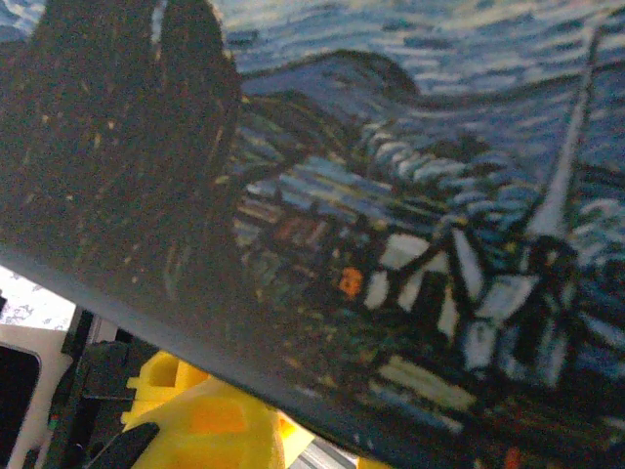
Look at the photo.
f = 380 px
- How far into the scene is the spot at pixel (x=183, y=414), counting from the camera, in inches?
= 2.5
